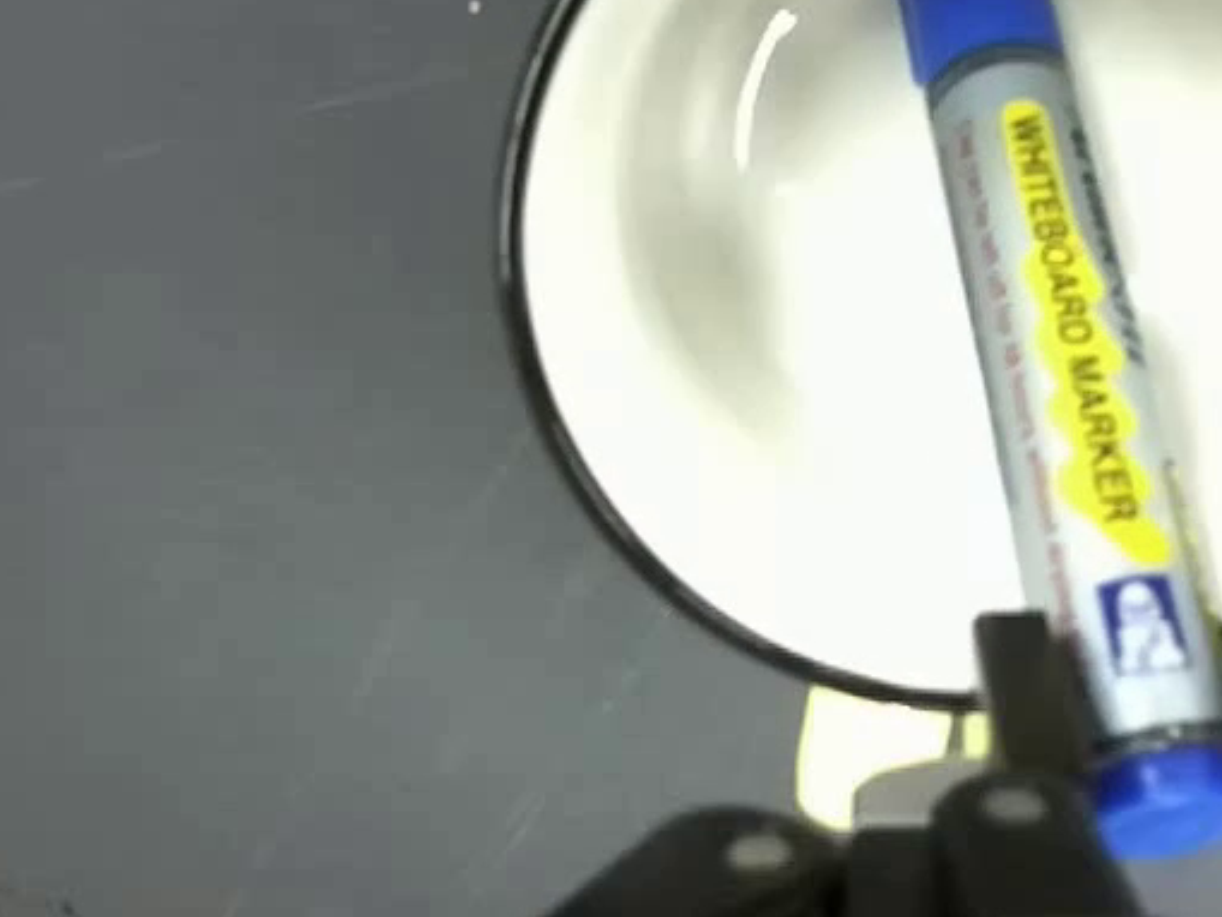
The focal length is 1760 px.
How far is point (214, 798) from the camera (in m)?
0.29
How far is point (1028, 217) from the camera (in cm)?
18.6
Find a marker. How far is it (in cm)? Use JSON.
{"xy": [1067, 318], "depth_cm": 18.0}
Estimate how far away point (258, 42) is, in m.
0.25
